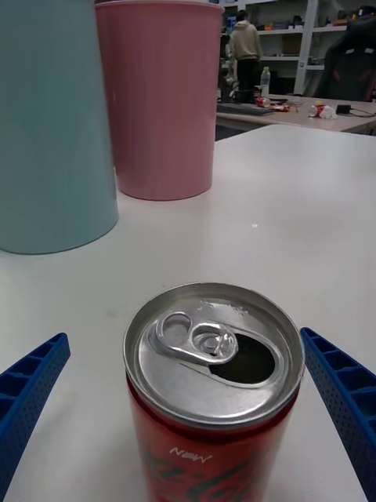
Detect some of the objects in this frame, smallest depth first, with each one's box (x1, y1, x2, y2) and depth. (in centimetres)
1. red soda can: [124, 283, 304, 502]; 8.4 cm
2. light blue bin: [0, 0, 118, 253]; 29.1 cm
3. pink bin: [96, 0, 222, 200]; 33.6 cm
4. black keyboard: [217, 103, 273, 116]; 170.8 cm
5. clear plastic bottle: [260, 67, 270, 97]; 218.8 cm
6. black gaming chair: [315, 16, 376, 101]; 263.0 cm
7. white shelf: [313, 25, 347, 33]; 544.2 cm
8. white shelf: [258, 29, 302, 35]; 582.8 cm
9. white shelf: [306, 65, 324, 71]; 585.1 cm
10. white shelf: [261, 56, 299, 61]; 605.7 cm
11. white shelf: [219, 0, 277, 8]; 627.6 cm

